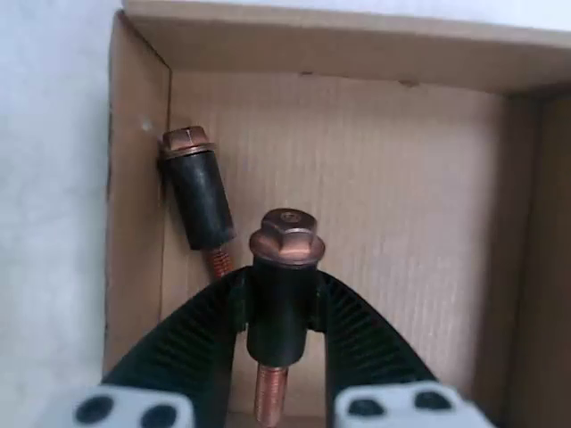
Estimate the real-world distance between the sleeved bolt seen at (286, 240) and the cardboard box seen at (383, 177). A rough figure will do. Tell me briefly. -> I get 3 in.
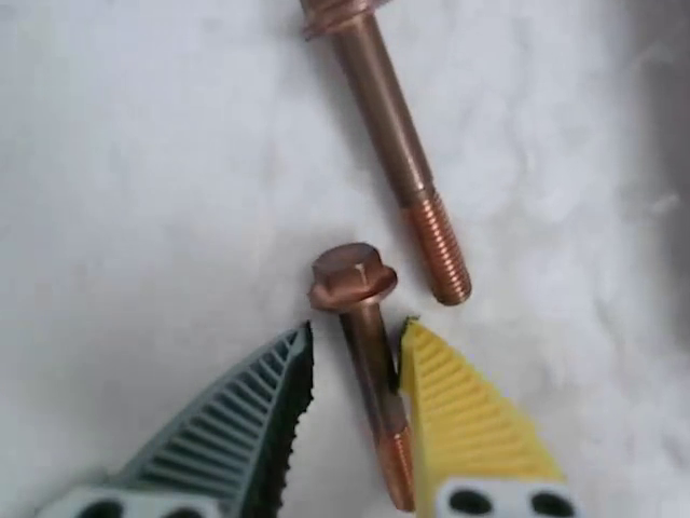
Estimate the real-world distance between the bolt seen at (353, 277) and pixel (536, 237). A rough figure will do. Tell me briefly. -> I get 2 in.
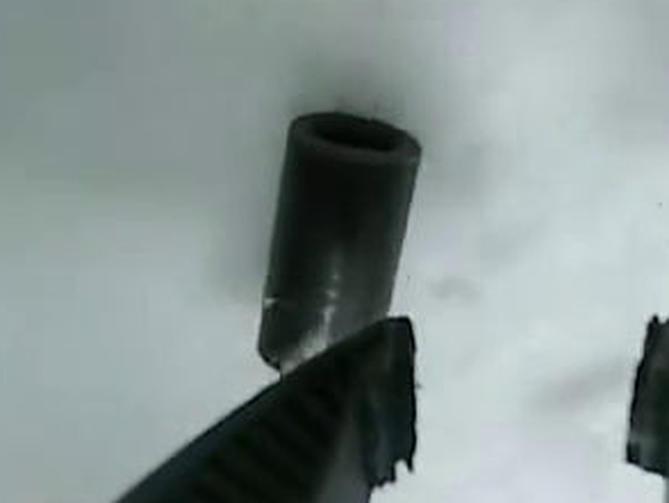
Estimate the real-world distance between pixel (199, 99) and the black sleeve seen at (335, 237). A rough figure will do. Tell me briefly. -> I get 1 in.
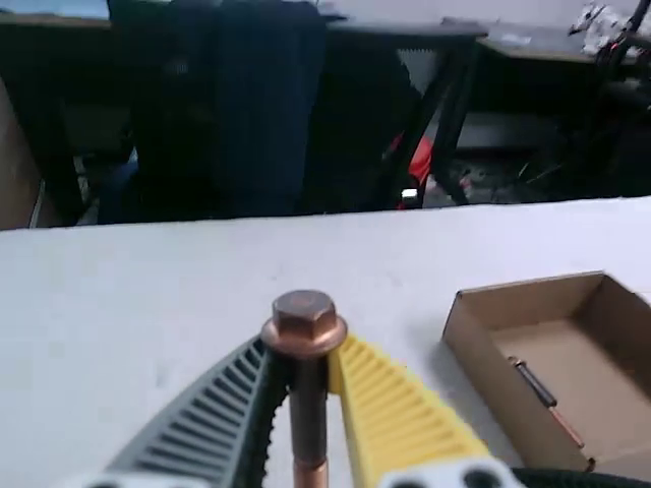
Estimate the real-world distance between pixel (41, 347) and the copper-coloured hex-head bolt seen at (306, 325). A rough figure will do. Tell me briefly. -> I get 14 in.
